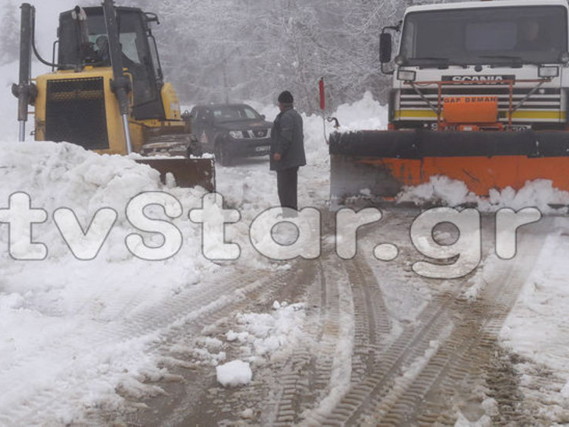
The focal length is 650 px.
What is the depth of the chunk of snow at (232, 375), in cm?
348.8
